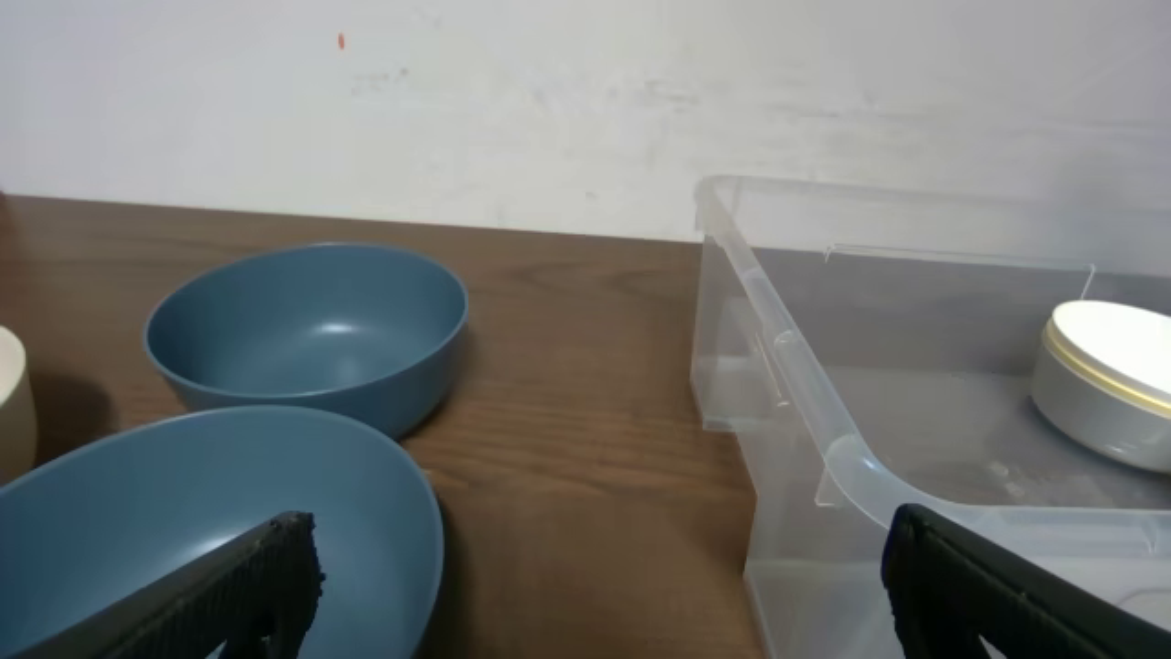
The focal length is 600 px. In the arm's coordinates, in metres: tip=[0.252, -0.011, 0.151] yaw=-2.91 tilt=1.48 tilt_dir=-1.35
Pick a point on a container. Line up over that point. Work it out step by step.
Container: pixel (880, 293)
Where the gripper would land: below the image
Gap right in the image: about 0.210 m
Gap up in the image: about 0.294 m
Image right, in the arm's axes = (cos(yaw), sin(yaw)) = (cos(-2.91), sin(-2.91)) = (-0.973, -0.230)
Image up, in the arm's axes = (-sin(yaw), cos(yaw)) = (0.230, -0.973)
Move = gap right * image right + gap up * image up = 0.210 * (-0.973, -0.230) + 0.294 * (0.230, -0.973) = (-0.137, -0.334) m
New position = tip + move = (0.252, -0.011) + (-0.137, -0.334) = (0.115, -0.345) m
Length of the move = sqrt((-0.137)^2 + (-0.334)^2) = 0.361 m
Lined up already (within 0.02 m)? 0.361 >= 0.02, so no
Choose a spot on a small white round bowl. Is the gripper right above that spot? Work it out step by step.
Small white round bowl: pixel (1104, 356)
Where the gripper would land: below the image
Gap right in the image: about 0.316 m
Gap up in the image: about 0.226 m
Image right, in the arm's axes = (cos(yaw), sin(yaw)) = (cos(-2.91), sin(-2.91)) = (-0.973, -0.230)
Image up, in the arm's axes = (-sin(yaw), cos(yaw)) = (0.230, -0.973)
Move = gap right * image right + gap up * image up = 0.316 * (-0.973, -0.230) + 0.226 * (0.230, -0.973) = (-0.255, -0.293) m
New position = tip + move = (0.252, -0.011) + (-0.255, -0.293) = (-0.003, -0.304) m
Length of the move = sqrt((-0.255)^2 + (-0.293)^2) = 0.388 m
Lined up (within 0.02 m)? 0.388 >= 0.02, so no
